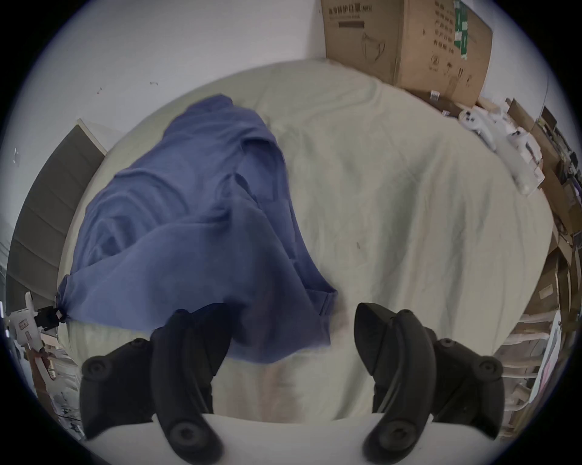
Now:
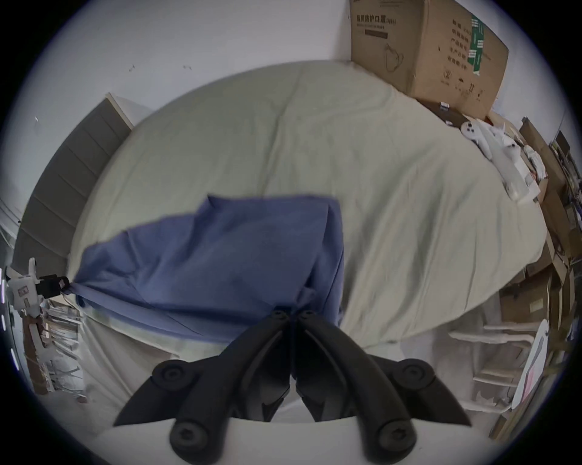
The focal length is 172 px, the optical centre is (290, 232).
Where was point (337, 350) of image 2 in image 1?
on the gripper
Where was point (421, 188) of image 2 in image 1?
[438, 207]
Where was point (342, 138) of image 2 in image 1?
[324, 144]
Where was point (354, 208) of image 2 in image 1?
[351, 255]
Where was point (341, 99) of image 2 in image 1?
[319, 96]
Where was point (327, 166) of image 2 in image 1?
[306, 189]
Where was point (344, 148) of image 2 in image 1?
[329, 158]
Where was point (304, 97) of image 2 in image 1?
[274, 98]
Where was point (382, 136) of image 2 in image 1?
[378, 136]
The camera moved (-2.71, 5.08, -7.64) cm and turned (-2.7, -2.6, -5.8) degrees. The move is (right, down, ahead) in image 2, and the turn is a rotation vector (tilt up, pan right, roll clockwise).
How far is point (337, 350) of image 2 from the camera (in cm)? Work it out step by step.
In image 1: it moves with the camera, so can't triangulate
Estimated depth: about 5.8 cm
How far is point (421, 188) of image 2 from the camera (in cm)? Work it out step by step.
In image 1: (438, 207)
Lens distortion: too large to triangulate
Estimated depth: about 21.5 cm
